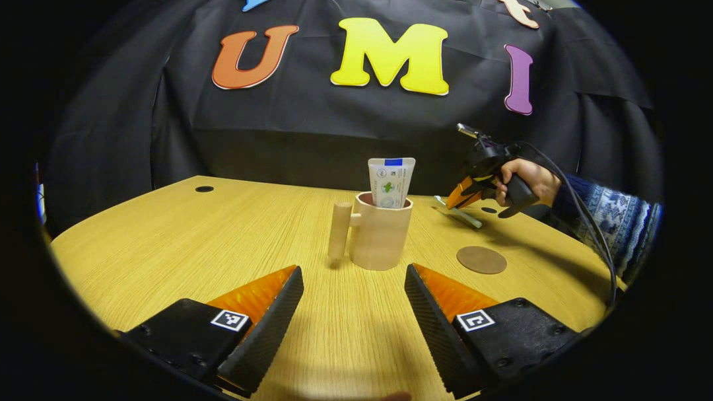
Comparing how far the wooden table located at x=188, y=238 and the toothbrush are from the camera, the nearer is the wooden table.
The breadth of the white toothpaste tube is about 1.6 inches.
The estimated depth of the round brown coaster from the camera is 10.4 inches.
The vector from the pale wooden cup located at x=380, y=234 to the wooden table has a length of 10.5 inches.
